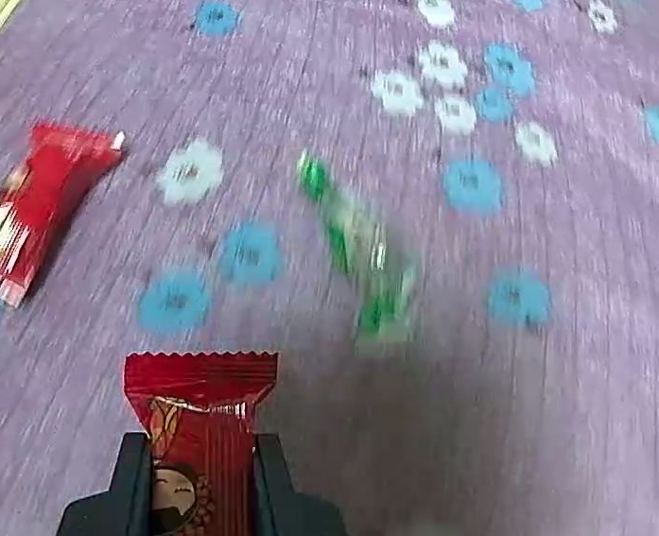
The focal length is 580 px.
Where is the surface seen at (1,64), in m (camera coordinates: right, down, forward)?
(-0.144, -0.096, 0.222)

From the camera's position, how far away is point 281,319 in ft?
0.54

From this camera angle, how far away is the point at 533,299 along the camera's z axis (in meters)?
0.18

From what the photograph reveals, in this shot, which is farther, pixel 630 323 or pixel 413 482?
pixel 630 323

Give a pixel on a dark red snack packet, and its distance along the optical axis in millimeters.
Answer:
(201, 511), 97 millimeters

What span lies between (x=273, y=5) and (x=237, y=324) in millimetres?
166

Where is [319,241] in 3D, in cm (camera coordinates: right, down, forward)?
(-0.3, -0.8, 18.3)

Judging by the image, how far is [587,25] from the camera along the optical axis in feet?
0.88

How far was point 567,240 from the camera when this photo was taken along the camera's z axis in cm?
19.5

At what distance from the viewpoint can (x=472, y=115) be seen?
0.23 meters

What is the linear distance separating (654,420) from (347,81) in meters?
0.17

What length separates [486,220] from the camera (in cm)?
19.6

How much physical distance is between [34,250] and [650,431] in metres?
0.20

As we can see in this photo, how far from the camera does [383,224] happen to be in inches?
7.44

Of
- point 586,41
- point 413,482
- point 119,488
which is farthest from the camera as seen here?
point 586,41

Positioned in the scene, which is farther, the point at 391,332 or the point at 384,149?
the point at 384,149

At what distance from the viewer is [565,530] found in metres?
0.14

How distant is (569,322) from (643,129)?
0.380ft
